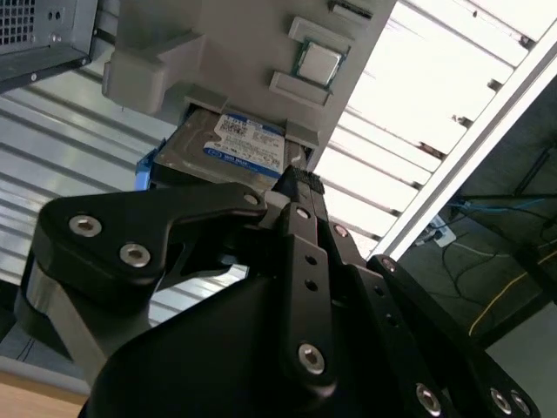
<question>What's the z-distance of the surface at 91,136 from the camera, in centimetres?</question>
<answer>36.4 cm</answer>
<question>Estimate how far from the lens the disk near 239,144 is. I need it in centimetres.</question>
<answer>26.8 cm</answer>
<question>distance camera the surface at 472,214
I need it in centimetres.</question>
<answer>131.7 cm</answer>
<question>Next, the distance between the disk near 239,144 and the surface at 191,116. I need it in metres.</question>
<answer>0.049 m</answer>
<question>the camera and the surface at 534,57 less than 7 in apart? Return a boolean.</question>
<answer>False</answer>
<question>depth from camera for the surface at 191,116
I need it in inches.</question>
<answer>11.0 in</answer>
